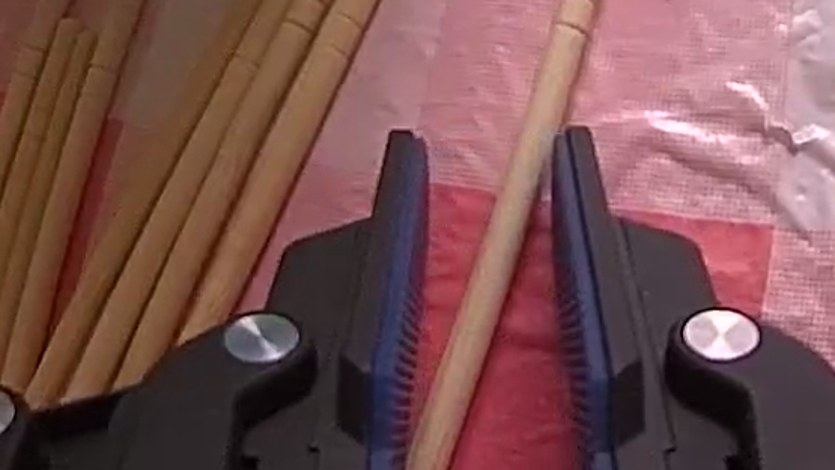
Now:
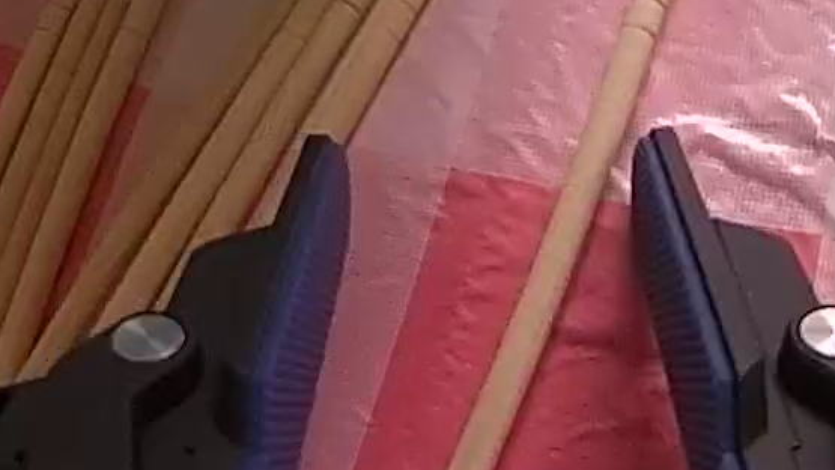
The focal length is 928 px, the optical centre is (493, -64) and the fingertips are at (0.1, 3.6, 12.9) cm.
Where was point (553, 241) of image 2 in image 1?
[491, 245]
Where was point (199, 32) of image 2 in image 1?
[163, 62]
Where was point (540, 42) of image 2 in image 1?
[481, 46]
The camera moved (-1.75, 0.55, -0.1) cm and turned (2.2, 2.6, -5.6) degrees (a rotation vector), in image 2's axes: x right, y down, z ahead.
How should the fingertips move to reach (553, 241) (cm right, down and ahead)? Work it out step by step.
Same point in image 1: (491, 245)
Lens distortion: small
Without the rotation = (491, 245) rotated by (-2.2, -2.6, 5.6) degrees = (416, 282)
Parallax in x = 416 - 553 = -137 px
Pixels from centre = 416 - 493 = -77 px
Depth = (focal length * move right - pixels from centre * move ahead) / parallax = (928 * (-1.75) - (-77) * (-0.1)) / (-137) = (-1624 - 7.7) / (-137) = -1631.7 / (-137) = 11.9 cm
Right of the camera ~ 0.8 cm
Down from the camera ~ 4.1 cm
Offset = (right, down, depth) - fingertips = (0.8, 4.1, 11.9) - (0.1, 3.6, 12.9) = (0.7, 0.5, -1.0) cm
Between the fingers? yes
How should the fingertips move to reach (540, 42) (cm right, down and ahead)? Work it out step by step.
Same point in image 1: (481, 46)
Lens distortion: small
Without the rotation = (481, 46) rotated by (-2.2, -2.6, 5.6) degrees = (426, 79)
Parallax in x = 426 - 540 = -114 px
Pixels from centre = 426 - 493 = -67 px
Depth = (focal length * move right - pixels from centre * move ahead) / parallax = (928 * (-1.75) - (-67) * (-0.1)) / (-114) = (-1624 - 6.7) / (-114) = -1630.7 / (-114) = 14.3 cm
Right of the camera = (x - centre x) * depth / focal length = (540 - 493) * 14.3 / 928 = 0.7 cm
Down from the camera = (y - centre y) * depth / focal length = (42 - (-64)) * 14.3 / 928 = 1.6 cm
Offset = (right, down, depth) - fingertips = (0.7, 1.6, 14.3) - (0.1, 3.6, 12.9) = (0.6, -2.0, 1.4) cm
Between the fingers? no
